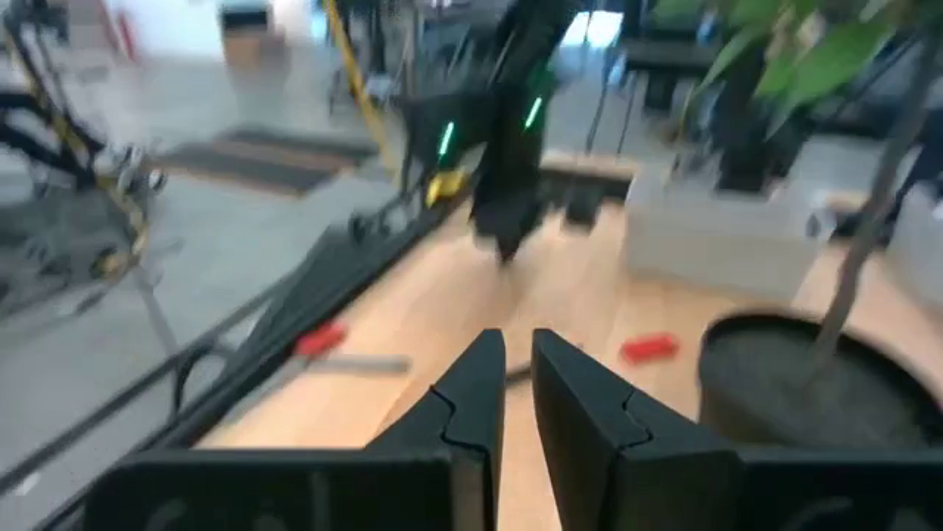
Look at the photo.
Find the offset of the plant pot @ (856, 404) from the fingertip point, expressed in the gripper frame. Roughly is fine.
right by 208 millimetres, down by 109 millimetres, forward by 132 millimetres
